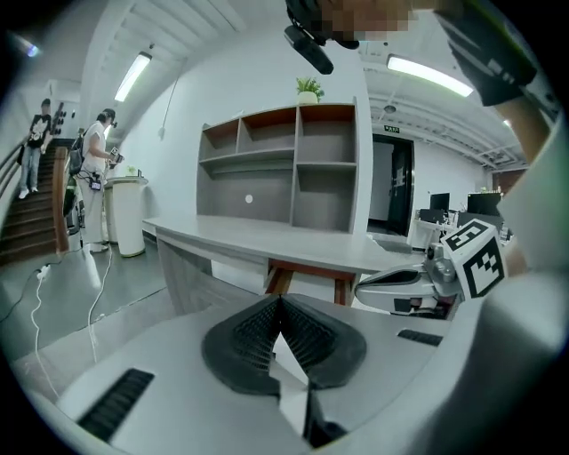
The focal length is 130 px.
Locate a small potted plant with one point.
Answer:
(309, 88)

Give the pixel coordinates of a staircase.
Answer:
[27, 222]

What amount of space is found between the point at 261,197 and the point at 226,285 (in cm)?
58.7

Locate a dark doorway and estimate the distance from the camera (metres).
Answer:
(391, 191), 3.384 metres

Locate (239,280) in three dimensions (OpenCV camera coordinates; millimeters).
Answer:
(-291, 354, 817)

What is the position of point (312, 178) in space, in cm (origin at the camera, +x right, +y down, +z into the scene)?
(14.7, -25.0, 65.5)

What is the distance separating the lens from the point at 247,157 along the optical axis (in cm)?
66.9

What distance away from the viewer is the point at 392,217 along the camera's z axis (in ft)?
10.928

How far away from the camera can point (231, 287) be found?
29.47 inches

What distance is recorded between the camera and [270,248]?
0.300m

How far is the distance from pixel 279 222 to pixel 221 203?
45.2cm

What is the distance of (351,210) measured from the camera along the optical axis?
53.5 centimetres

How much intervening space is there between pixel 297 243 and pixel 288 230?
0.545 feet

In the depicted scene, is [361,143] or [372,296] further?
[361,143]

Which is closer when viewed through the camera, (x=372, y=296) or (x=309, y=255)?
(x=372, y=296)

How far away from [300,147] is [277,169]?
0.180 meters

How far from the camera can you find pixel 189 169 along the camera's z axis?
3.104 ft

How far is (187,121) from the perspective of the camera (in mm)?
904

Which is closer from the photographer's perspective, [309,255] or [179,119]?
[309,255]

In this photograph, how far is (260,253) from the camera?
11.03 inches
